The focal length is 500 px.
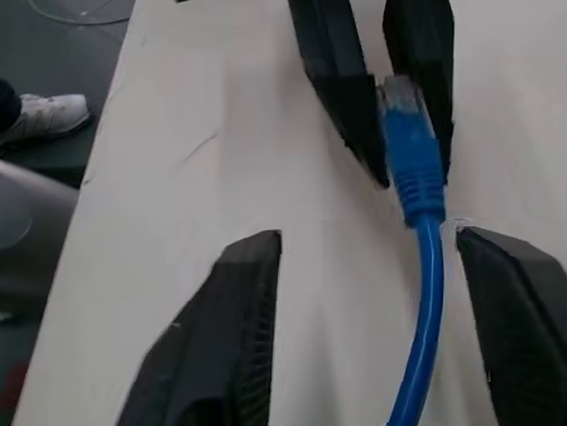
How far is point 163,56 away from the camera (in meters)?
0.221

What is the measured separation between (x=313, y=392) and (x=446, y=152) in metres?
0.078

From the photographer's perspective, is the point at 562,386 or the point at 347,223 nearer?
the point at 562,386

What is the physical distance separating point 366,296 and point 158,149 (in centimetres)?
9.8

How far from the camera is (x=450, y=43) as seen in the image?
0.429ft

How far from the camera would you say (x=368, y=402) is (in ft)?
0.468

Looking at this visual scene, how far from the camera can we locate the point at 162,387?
0.064 metres

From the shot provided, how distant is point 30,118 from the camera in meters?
1.146

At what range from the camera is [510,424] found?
75 millimetres

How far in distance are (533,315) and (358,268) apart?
0.097 meters

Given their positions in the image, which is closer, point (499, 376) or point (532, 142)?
point (499, 376)

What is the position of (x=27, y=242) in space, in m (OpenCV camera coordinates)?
(-0.168, 0.019, 0.340)

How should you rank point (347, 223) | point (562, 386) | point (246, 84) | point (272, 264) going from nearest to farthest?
1. point (562, 386)
2. point (272, 264)
3. point (347, 223)
4. point (246, 84)

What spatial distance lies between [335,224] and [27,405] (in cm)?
10.8

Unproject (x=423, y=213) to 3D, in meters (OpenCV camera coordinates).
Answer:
(0.032, 0.000, 0.113)

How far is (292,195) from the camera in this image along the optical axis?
0.180 meters

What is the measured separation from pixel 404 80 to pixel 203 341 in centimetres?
9.2

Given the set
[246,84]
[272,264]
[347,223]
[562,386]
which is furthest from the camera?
[246,84]

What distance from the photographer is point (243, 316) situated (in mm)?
72

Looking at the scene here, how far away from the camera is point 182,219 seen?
17.9 centimetres

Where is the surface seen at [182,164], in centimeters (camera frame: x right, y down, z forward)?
(-3.8, -1.8, 19.1)

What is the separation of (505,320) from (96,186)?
15.6 cm
